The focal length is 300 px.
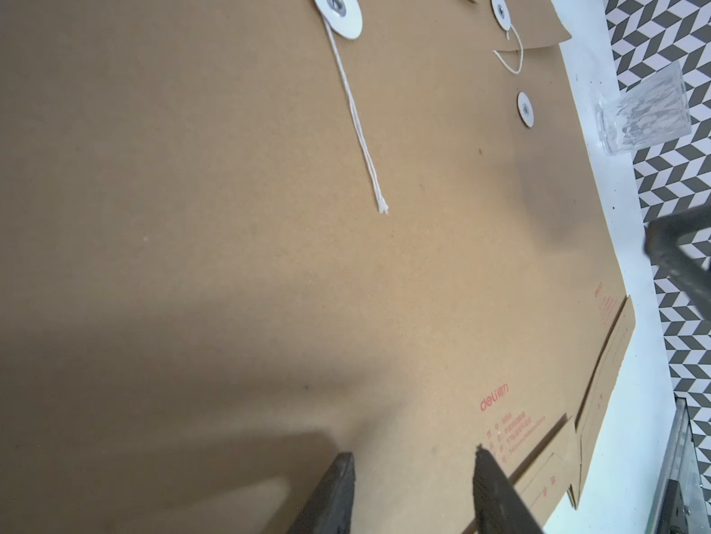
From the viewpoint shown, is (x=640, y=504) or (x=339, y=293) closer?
(x=339, y=293)

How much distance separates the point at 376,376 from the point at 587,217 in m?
0.299

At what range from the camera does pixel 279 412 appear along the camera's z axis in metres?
0.094

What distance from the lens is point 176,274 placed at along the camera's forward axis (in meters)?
0.089

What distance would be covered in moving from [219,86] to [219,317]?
67 millimetres

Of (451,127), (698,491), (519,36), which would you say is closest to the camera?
(451,127)

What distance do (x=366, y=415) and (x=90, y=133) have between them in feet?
0.358

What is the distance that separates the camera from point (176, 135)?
9.6cm

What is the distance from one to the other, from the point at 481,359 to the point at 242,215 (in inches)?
5.12

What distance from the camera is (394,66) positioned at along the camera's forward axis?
0.497ft

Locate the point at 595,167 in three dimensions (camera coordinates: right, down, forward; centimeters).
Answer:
(28.0, -10.9, 32.0)

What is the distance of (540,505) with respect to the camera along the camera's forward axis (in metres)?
0.158

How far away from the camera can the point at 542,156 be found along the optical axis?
237 mm

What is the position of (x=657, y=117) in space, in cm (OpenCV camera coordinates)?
(34.7, -16.4, 30.8)

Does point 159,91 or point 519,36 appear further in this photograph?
point 519,36

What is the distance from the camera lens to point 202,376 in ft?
0.284

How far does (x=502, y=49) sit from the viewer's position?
0.719ft

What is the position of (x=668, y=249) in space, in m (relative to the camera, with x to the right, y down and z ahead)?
(0.146, -0.008, 0.121)

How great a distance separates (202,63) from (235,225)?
0.047 meters

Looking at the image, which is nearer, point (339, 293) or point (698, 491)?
point (339, 293)

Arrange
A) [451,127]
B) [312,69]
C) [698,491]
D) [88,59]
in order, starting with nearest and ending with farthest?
1. [88,59]
2. [312,69]
3. [451,127]
4. [698,491]

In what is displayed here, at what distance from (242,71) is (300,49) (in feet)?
0.089

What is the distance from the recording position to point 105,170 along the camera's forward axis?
0.283 feet
